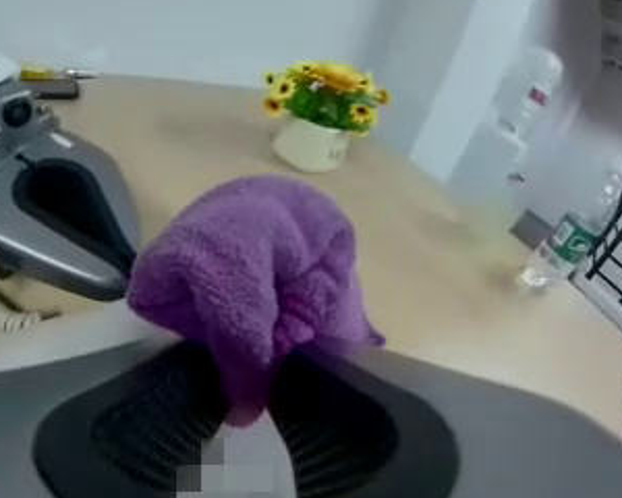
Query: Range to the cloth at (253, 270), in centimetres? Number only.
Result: 8.7
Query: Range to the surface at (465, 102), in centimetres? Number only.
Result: 111.3
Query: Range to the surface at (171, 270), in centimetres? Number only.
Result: 8.0
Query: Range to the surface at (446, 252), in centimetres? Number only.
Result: 46.8
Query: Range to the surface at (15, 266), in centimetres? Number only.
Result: 12.2
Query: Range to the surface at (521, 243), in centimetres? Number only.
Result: 58.9
